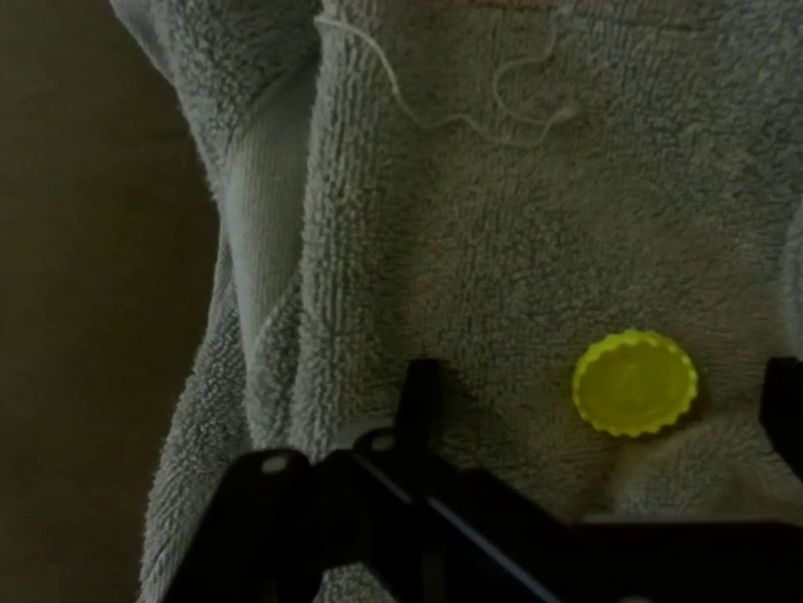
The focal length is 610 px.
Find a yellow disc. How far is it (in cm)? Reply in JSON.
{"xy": [633, 379], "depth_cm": 15.3}
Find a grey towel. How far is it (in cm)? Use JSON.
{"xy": [764, 212], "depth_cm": 14.4}
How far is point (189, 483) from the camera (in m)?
0.177
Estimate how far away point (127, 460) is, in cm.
21.2
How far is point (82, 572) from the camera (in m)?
0.225
